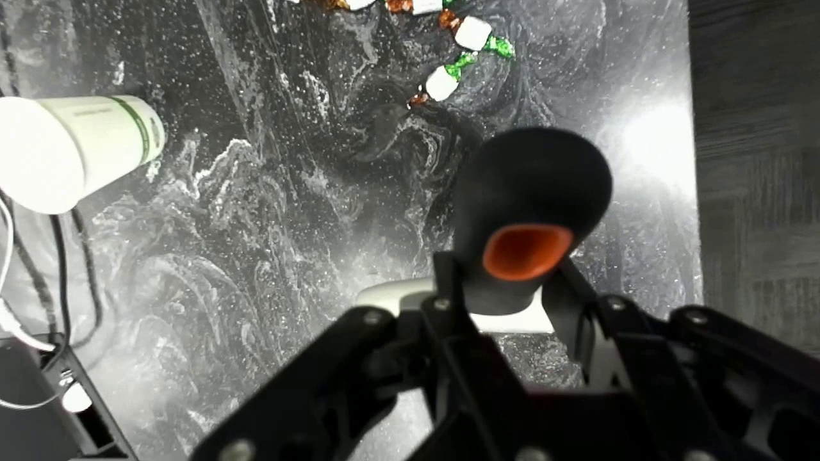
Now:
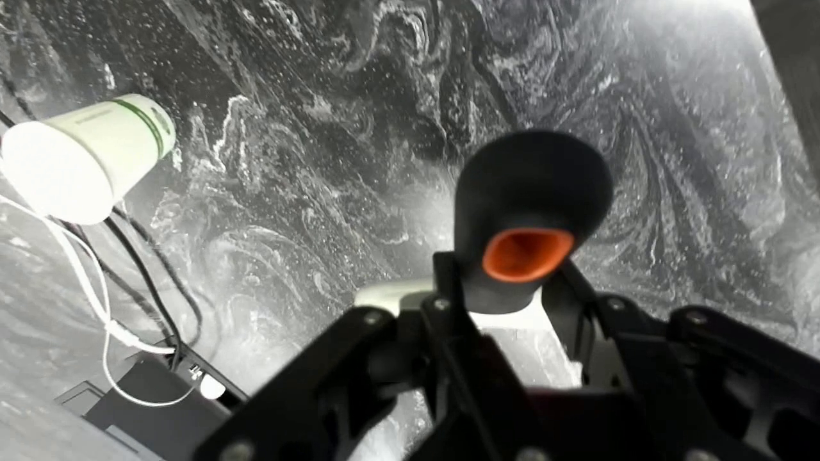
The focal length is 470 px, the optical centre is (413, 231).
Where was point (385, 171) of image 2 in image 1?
[355, 255]
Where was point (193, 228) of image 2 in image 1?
[137, 237]
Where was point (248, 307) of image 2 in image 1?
[159, 332]
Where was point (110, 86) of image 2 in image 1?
[116, 81]
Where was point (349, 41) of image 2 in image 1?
[367, 136]
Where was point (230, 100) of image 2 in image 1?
[233, 140]
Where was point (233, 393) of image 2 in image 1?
[98, 411]
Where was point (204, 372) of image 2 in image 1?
[74, 380]
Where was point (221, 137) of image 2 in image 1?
[209, 168]
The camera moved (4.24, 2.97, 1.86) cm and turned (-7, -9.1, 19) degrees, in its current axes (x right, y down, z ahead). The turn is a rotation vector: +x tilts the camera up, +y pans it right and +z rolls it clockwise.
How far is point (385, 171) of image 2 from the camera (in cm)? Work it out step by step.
Same point in image 1: (355, 255)
Lens distortion: small
Without the rotation = (355, 255) rotated by (7, 9.1, -19) degrees = (430, 204)
Disparity in x = 430 − 385 = 45 px
Pixels from centre = 430 − 413 = 17 px
Depth = (focal length × move right − pixels from centre × move ahead) / disparity = (470 × 4.24 − 17 × 1.86) / 45 = (1992.8 − 31.62) / 45 = 1961.18 / 45 = 43.6 cm
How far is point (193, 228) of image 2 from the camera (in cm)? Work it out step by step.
Same point in image 1: (137, 237)
Lens distortion: small
Without the rotation = (137, 237) rotated by (7, 9.1, -19) degrees = (236, 253)
Disparity in x = 236 − 193 = 43 px
Pixels from centre = 236 − 413 = -177 px
Depth = (focal length × move right − pixels from centre × move ahead) / disparity = (470 × 4.24 − (-177) × 1.86) / 43 = (1992.8 − (-329.22)) / 43 = 2322.02 / 43 = 54.0 cm
